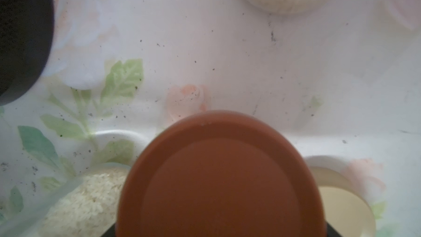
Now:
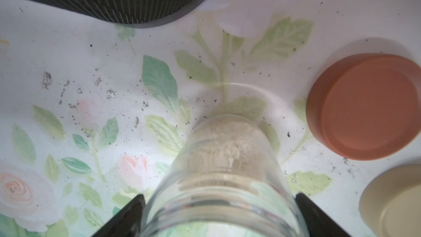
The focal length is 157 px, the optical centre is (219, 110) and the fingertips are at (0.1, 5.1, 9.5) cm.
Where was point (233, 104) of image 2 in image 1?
[105, 151]
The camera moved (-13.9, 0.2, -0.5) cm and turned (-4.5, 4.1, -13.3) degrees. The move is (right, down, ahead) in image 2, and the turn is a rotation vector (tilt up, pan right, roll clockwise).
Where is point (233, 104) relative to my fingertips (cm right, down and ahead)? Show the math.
Match in image 1: (105, 151)
Lens distortion: small
With the camera's turn undone = (105, 151) rotated by (4.5, -4.1, 13.3) degrees = (83, 110)
Disparity in x = 83 - 233 = -150 px
Pixels from centre = 83 - 219 = -136 px
Depth = (focal length * move right - pixels from centre * move ahead) / disparity = (157 * (-13.9) - (-136) * (-0.5)) / (-150) = (-2182.3 - 68) / (-150) = -2250.3 / (-150) = 15.0 cm
Right of the camera = (x - centre x) * depth / focal length = (233 - 219) * 15.0 / 157 = 1.3 cm
Down from the camera = (y - centre y) * depth / focal length = (104 - 110) * 15.0 / 157 = -0.6 cm
Offset = (right, down, depth) - fingertips = (1.3, -0.6, 15.0) - (0.1, 5.1, 9.5) = (1.2, -5.7, 5.5) cm
Between the fingers? no
